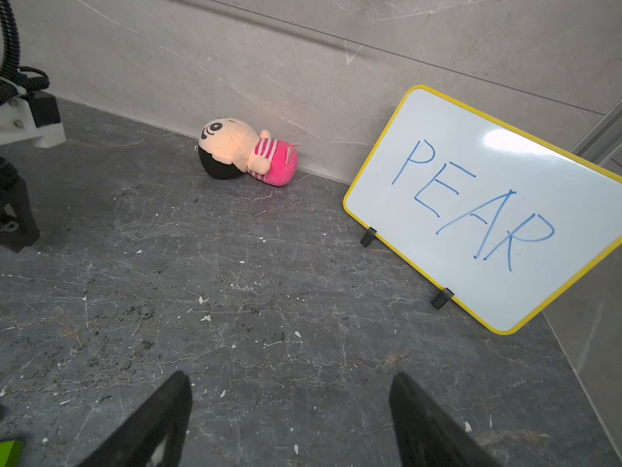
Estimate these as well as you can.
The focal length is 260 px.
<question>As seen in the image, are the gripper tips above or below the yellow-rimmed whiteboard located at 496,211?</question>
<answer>Below.</answer>
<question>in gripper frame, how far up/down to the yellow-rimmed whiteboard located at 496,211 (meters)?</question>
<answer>0.041 m down.</answer>
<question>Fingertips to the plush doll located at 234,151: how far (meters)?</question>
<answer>0.396 m.</answer>
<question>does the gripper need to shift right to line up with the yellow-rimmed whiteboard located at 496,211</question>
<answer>Yes.</answer>
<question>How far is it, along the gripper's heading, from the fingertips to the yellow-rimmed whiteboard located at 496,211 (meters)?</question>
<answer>0.260 m.</answer>
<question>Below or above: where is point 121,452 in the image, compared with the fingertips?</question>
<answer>Below.</answer>
